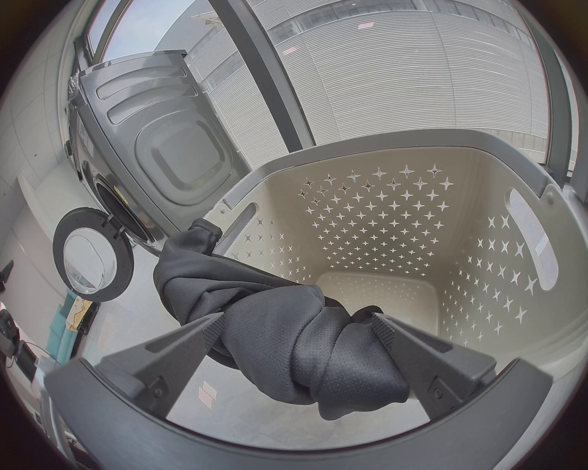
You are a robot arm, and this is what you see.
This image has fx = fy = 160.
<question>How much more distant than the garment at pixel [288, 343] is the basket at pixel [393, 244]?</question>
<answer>8.6 inches</answer>
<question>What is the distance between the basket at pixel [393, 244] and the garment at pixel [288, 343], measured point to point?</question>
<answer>11.9 inches</answer>
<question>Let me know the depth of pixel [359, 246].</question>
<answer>13.6 inches</answer>
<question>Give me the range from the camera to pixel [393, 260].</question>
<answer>12.9 inches</answer>
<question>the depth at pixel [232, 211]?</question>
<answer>9.5 inches</answer>
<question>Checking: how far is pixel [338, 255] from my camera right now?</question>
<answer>15.7 inches</answer>
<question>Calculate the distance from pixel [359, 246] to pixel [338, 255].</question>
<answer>2.7 inches</answer>
